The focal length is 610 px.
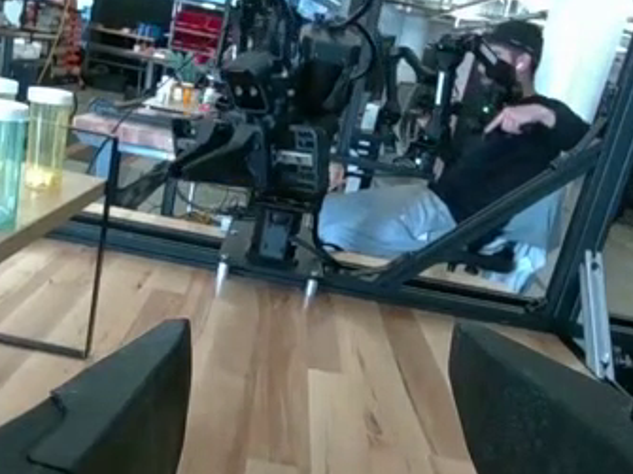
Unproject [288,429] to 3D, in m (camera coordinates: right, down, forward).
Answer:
(-0.021, 0.140, 0.443)

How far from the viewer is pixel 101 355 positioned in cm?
48.1

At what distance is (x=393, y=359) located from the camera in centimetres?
59.4

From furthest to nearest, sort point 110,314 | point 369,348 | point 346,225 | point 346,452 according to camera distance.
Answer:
1. point 346,225
2. point 369,348
3. point 110,314
4. point 346,452

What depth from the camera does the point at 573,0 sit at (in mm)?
3808

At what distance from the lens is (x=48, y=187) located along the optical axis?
0.38m

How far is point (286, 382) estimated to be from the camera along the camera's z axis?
19.94 inches

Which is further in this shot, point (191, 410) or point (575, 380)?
point (191, 410)

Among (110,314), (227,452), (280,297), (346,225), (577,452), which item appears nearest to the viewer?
(577,452)

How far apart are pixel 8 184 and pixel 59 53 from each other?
5009 millimetres

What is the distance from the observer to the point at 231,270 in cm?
71.7

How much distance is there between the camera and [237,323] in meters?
0.60

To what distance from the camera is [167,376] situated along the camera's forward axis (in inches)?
3.33

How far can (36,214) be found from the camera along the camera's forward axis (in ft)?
1.09

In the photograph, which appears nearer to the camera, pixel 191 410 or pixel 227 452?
pixel 227 452

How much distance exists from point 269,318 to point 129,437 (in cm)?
55.8

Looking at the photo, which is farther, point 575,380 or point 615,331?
point 615,331

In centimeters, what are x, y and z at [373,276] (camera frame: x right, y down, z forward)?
(6.7, 4.8, 74.2)

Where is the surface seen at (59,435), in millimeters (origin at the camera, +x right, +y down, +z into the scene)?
(-27, 21, 62)

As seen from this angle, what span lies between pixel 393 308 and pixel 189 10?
3868mm

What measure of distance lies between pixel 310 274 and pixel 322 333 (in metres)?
0.11

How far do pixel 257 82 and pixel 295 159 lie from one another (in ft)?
0.33

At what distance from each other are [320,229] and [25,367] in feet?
1.33
